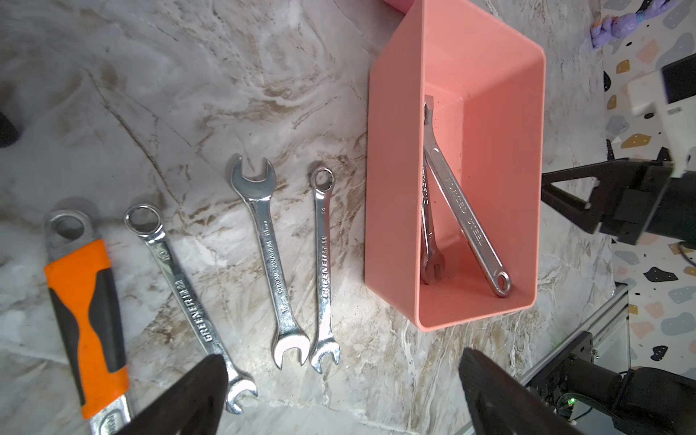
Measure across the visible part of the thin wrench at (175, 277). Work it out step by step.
Real span ≈ 15.4 cm
Opposite edges: (136, 205), (239, 393)
Apparent span = √((239 − 136)² + (393 − 205)²) = 214 px
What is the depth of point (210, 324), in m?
0.186
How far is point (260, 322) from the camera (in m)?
0.205
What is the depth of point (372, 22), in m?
0.243
